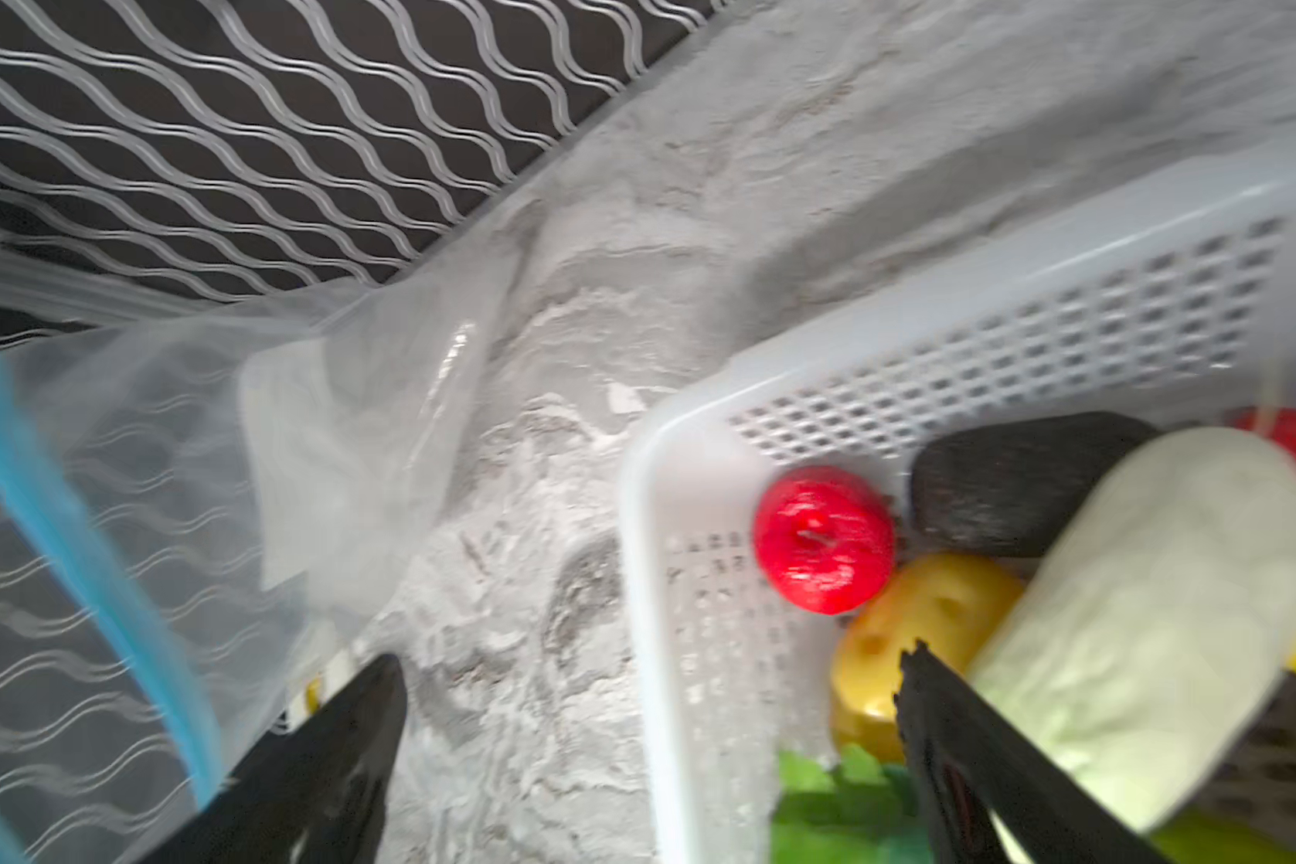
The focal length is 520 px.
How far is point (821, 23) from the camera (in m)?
0.32
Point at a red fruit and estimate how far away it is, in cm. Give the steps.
Position in the image: (821, 524)
Endpoints: (772, 582), (877, 495)
Apparent span = sqrt((877 - 772)**2 + (582 - 495)**2) = 136 px
Physical span ~ 5.7 cm
Distance from the camera = focal length * physical span / apparent span = 520 * 5.7 / 136 = 21.8 cm
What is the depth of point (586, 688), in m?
0.34
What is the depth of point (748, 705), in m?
0.21
